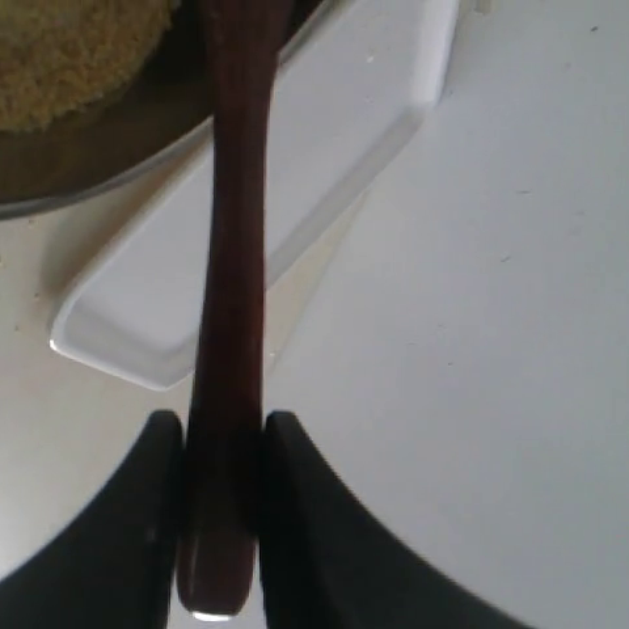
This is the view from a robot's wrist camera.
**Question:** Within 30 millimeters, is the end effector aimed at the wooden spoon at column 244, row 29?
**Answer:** No

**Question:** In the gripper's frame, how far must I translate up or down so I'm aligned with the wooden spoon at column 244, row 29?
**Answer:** The gripper should go 74 millimeters up.

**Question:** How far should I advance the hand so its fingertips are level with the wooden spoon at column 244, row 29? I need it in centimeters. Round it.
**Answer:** About 1 centimeter, forward only.

